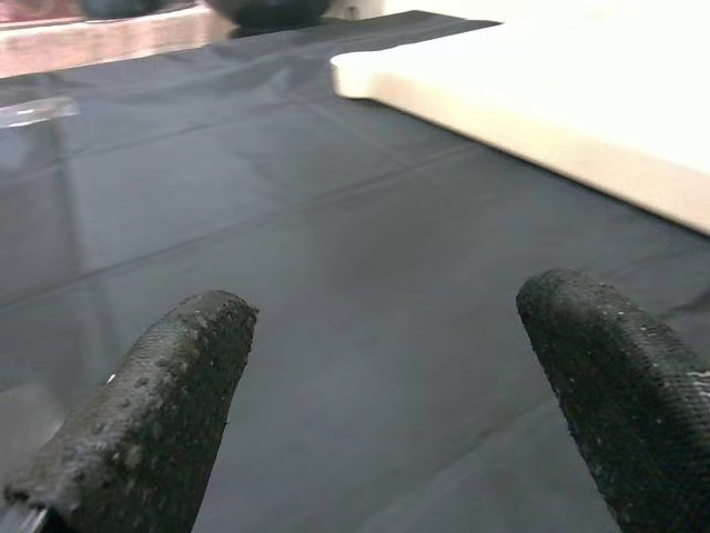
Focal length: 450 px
From where the camera sits, does point (108, 94) lie nearer than point (316, 472)?
Nope
From where the camera sits, does point (17, 338) lie nearer than point (590, 376)?
Nope
From where the camera sits, does point (279, 182) lie nearer than point (130, 503)?
Nope
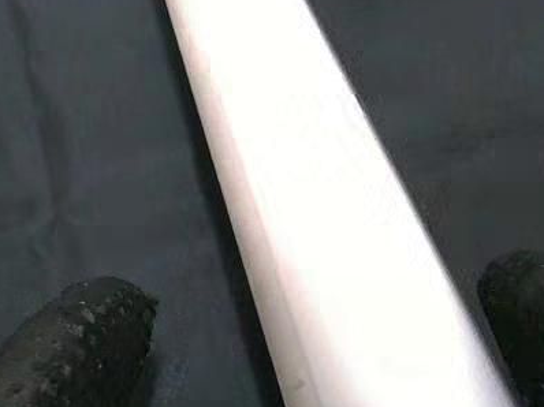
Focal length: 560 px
From where the camera sits, does point (347, 40) lie nearer than point (230, 355)?
Nope
From where the camera sits, does point (328, 277) lie nearer than point (25, 226)?
Yep
From where the camera sits, does point (58, 26) lie nearer than point (230, 30)?
Nope
